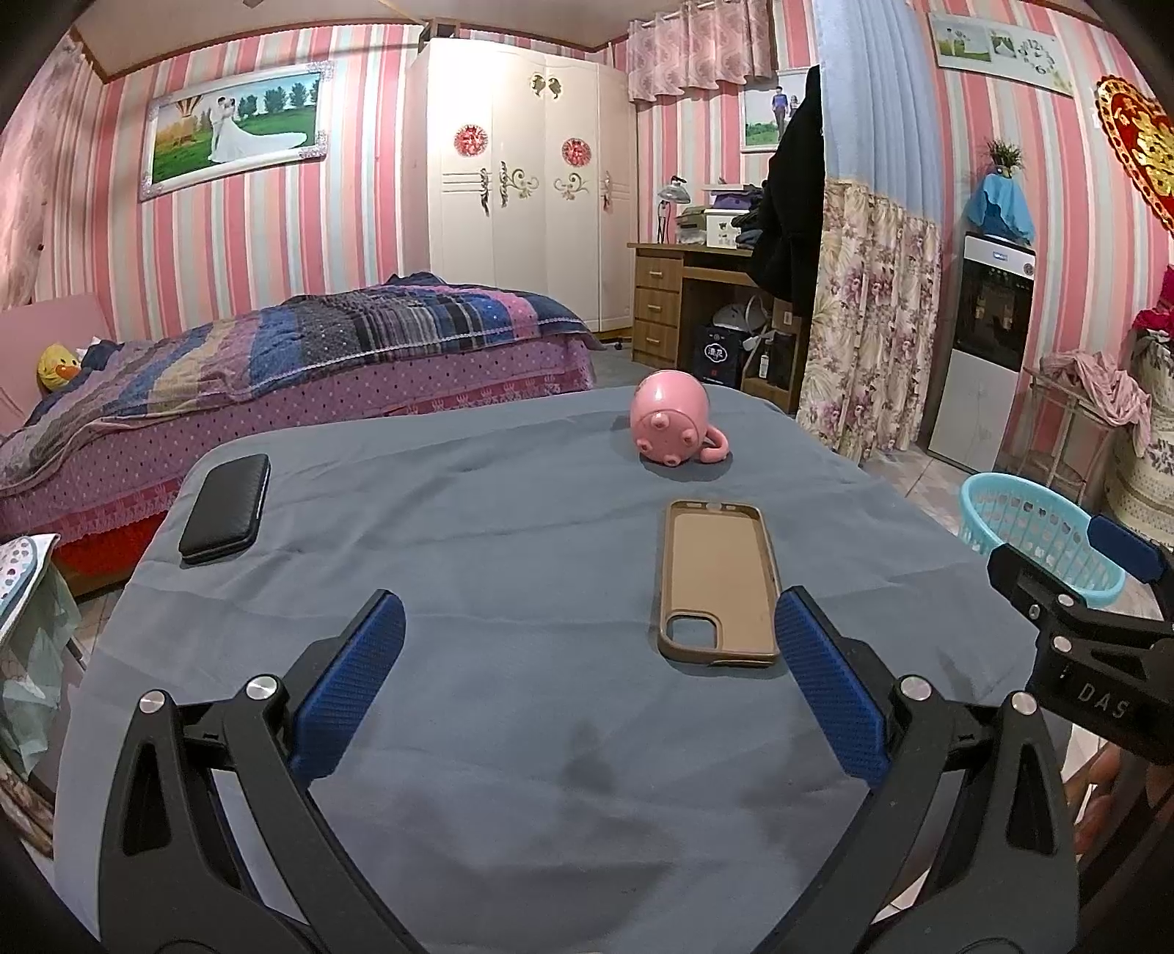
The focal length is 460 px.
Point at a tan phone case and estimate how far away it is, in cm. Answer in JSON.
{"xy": [719, 574], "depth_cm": 28.5}
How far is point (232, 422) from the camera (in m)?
0.870
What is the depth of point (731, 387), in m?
2.285
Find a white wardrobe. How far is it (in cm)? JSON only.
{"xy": [519, 144], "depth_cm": 228.1}
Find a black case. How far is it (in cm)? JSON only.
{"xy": [226, 514], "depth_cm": 30.5}
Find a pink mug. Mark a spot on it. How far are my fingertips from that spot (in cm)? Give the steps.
Where the fingertips would meet: at (586, 585), depth ~ 13.1 cm
Pink mug: at (670, 405), depth ~ 40.2 cm
Ahead = object depth - fingertip depth = 40.2 - 13.1 = 27.1 cm
Right of the fingertips ~ 7.5 cm
Down from the fingertips ~ -9.0 cm
Distance = sqrt(ahead**2 + right**2 + down**2) = sqrt(27.1**2 + 7.5**2 + (-9.0)**2) = 29.5 cm
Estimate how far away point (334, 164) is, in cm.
212.6
